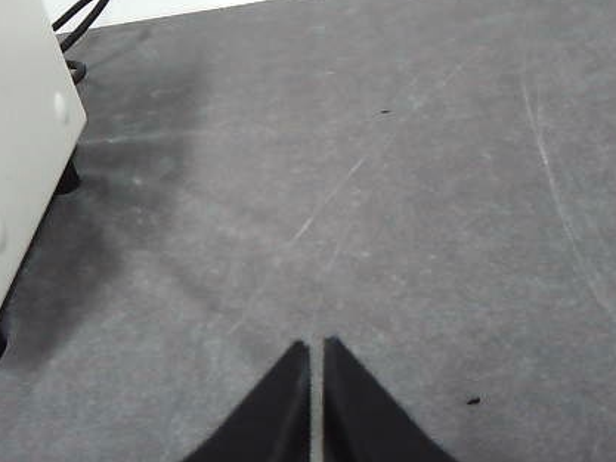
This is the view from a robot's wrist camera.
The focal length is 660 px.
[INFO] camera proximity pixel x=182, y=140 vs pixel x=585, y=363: pixel x=585, y=363
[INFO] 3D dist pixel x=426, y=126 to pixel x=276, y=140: 10 centimeters
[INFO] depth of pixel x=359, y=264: 32 centimeters
